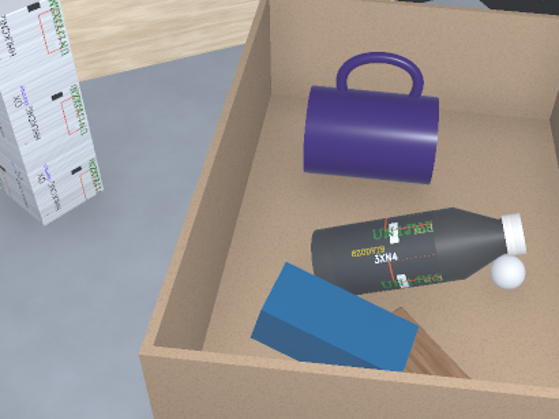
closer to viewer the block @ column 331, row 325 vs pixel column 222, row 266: The block @ column 331, row 325.
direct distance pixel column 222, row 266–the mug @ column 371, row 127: 168 mm.
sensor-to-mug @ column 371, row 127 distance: 618 mm.
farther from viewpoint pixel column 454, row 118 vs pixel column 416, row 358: Pixel column 454, row 118.
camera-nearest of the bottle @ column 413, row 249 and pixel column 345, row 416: Pixel column 345, row 416.
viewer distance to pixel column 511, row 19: 660 mm.
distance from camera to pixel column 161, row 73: 797 mm.
